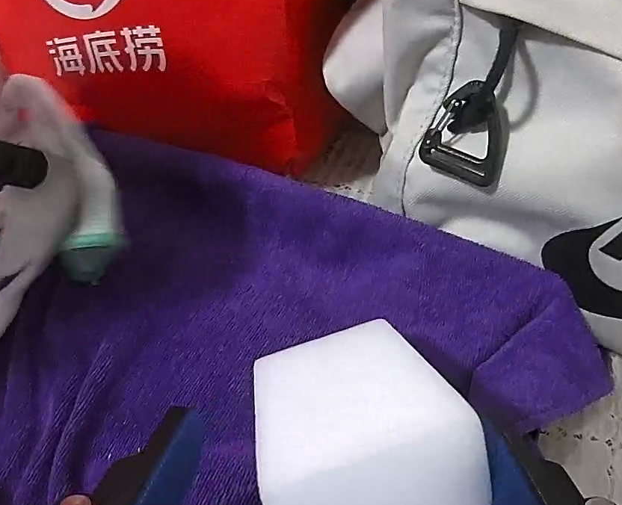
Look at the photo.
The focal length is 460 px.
Which of the spot at (577, 66) or the spot at (42, 324) is the shorter distance from the camera?
Options: the spot at (42, 324) | the spot at (577, 66)
Answer: the spot at (577, 66)
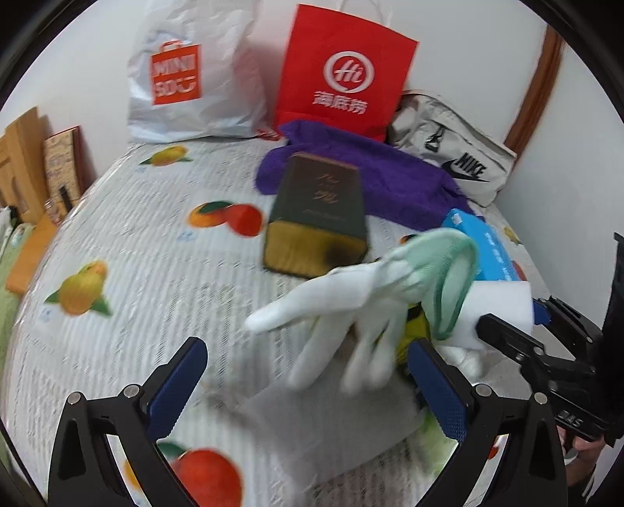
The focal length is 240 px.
Which of the spot at (423, 167) or the spot at (252, 454) is the shorter distance from the camera?
Options: the spot at (252, 454) | the spot at (423, 167)
Answer: the spot at (252, 454)
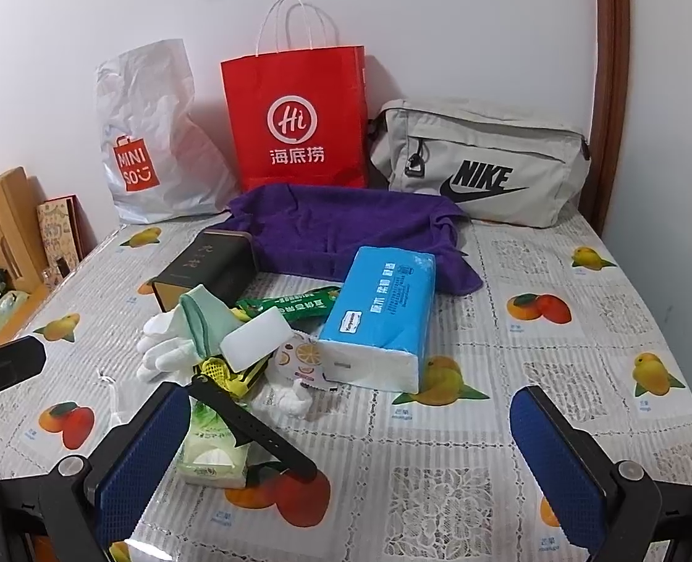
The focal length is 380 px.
Which of the spot at (459, 60) or the spot at (524, 254) is the shorter distance from the camera?
Options: the spot at (459, 60) | the spot at (524, 254)
Answer: the spot at (524, 254)
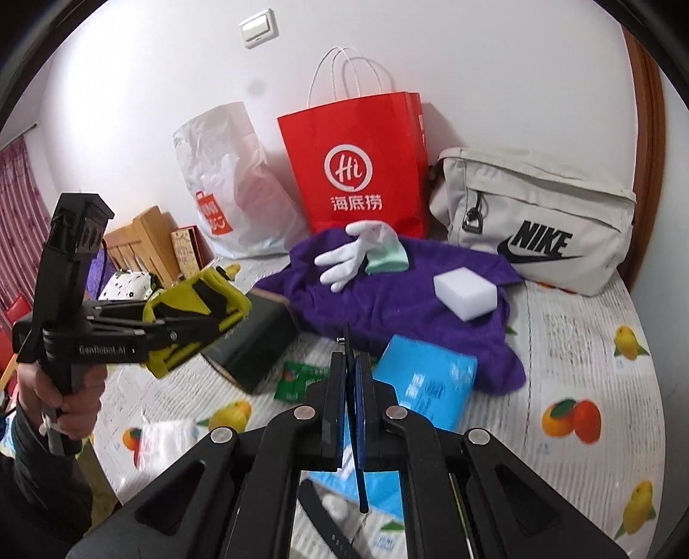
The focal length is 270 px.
Which of the spot at (467, 413) or the spot at (260, 166) is the shorter distance from the camera?
Options: the spot at (260, 166) | the spot at (467, 413)
Answer: the spot at (467, 413)
